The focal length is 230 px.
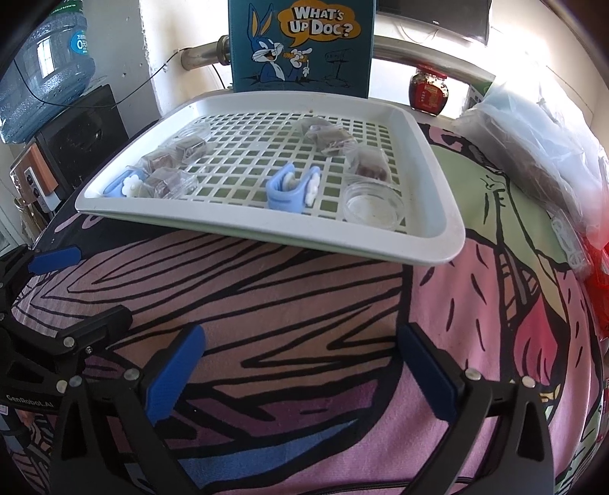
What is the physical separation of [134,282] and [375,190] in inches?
7.16

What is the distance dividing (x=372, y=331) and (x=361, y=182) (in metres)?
0.101

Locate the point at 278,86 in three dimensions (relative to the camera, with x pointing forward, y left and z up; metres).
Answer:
(0.347, 0.043, 0.316)

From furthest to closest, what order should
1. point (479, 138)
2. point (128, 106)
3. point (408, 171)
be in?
point (128, 106) > point (479, 138) > point (408, 171)

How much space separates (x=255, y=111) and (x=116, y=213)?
0.236m

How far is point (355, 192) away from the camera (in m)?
0.156

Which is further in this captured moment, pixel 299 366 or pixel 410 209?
pixel 410 209

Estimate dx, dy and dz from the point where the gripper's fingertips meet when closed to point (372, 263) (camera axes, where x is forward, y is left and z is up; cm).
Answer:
(0.9, -4.2, 3.3)

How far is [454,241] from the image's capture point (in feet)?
0.341

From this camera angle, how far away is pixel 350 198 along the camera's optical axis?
0.505 ft

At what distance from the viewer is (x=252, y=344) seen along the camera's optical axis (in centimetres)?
11.0

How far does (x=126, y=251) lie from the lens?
14.7cm

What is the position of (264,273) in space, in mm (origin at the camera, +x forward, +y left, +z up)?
(136, 22, -9)

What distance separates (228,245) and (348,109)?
0.236 m

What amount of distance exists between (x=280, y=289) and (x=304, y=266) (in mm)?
20

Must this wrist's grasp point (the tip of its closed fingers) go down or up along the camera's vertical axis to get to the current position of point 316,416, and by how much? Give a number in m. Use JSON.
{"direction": "down", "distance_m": 0.036}

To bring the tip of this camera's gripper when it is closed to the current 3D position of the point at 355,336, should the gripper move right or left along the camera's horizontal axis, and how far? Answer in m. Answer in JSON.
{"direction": "right", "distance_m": 0.026}

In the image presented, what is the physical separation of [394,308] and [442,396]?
63 mm

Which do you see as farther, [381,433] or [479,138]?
[479,138]

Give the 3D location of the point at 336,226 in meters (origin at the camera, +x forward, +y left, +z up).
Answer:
(0.106, -0.016, 0.014)

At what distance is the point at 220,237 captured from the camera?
0.153 meters

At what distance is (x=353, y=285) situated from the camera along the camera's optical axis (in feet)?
0.427

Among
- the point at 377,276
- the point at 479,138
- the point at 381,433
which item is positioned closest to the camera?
the point at 381,433

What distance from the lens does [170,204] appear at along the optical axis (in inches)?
4.59

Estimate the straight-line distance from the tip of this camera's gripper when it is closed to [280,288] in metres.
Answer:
0.023

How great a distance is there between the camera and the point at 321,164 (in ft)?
0.603
